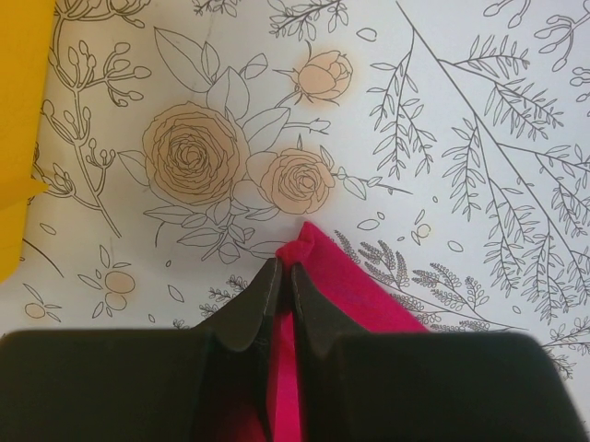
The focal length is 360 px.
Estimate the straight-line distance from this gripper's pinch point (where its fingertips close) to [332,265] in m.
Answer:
0.020

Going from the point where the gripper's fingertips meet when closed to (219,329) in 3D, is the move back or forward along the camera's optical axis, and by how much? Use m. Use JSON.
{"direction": "back", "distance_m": 0.071}

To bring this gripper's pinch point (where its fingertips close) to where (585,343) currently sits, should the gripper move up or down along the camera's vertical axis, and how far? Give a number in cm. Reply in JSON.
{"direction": "down", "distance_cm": 4.0}

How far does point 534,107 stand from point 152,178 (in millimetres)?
147

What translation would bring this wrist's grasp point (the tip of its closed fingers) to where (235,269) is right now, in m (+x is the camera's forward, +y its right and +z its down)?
(0.005, -0.021, 0.001)

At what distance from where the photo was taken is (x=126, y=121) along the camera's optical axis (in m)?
0.132

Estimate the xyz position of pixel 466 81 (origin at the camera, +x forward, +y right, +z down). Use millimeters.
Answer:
(129, 64, -52)

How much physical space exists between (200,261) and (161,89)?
0.225ft

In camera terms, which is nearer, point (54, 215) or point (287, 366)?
point (54, 215)

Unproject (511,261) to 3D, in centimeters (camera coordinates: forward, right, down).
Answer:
(15.6, 9.7, 1.6)

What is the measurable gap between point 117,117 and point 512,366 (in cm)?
13.9

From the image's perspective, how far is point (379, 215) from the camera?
147 millimetres

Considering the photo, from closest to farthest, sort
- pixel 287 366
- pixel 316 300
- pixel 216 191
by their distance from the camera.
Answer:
pixel 316 300 → pixel 216 191 → pixel 287 366

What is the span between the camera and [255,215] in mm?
146

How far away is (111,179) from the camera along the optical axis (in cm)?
13.9

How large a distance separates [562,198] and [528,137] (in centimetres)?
3.2

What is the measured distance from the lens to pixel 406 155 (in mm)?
138

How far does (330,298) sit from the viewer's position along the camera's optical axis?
15.8 cm

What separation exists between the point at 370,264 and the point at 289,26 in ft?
0.319

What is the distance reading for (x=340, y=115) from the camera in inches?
5.23

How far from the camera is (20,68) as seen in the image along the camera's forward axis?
0.111 metres

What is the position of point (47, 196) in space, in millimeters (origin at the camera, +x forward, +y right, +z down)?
(141, -95, -11)

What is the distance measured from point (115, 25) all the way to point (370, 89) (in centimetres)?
9.0

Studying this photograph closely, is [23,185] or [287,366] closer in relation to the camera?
[23,185]

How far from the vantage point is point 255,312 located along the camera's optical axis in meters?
0.090

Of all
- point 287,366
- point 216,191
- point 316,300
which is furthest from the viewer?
point 287,366

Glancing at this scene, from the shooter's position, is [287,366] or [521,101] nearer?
[521,101]
